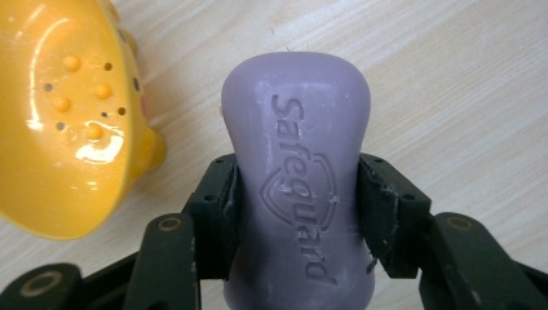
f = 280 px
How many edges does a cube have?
A cube has 12 edges.
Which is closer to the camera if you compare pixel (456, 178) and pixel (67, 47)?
Pixel (67, 47)
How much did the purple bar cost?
Can't tell from the photo.
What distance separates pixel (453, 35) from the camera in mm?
169 mm
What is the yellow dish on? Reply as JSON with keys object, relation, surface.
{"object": "yellow dish", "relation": "on", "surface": "light wood-grain surface"}
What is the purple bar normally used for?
It is normally used for washing hands and body.
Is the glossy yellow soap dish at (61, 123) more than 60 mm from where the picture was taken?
Yes
